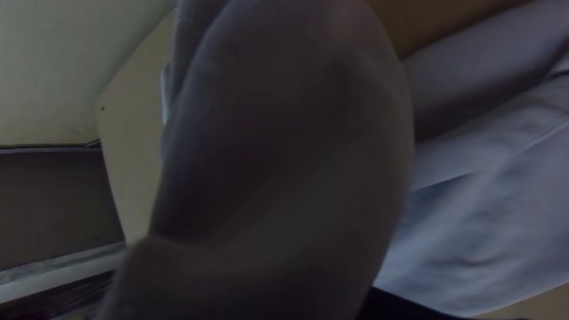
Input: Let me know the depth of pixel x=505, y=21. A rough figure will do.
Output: 17cm.
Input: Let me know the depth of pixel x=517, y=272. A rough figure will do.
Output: 16cm.
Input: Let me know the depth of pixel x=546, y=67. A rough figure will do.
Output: 15cm.
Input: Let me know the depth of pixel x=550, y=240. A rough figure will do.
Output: 15cm.
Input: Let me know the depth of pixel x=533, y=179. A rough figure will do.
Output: 16cm.
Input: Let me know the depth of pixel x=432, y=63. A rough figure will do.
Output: 20cm.
